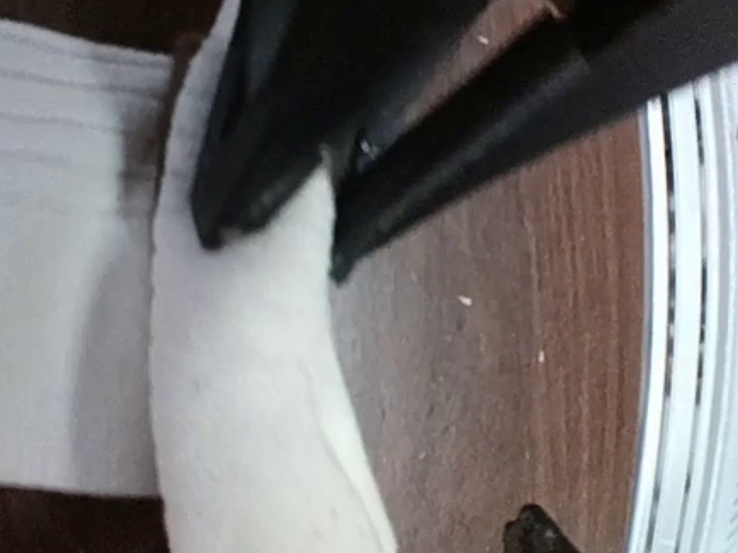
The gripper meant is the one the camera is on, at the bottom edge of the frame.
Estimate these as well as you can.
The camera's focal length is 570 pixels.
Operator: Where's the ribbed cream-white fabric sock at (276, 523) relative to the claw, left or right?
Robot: left
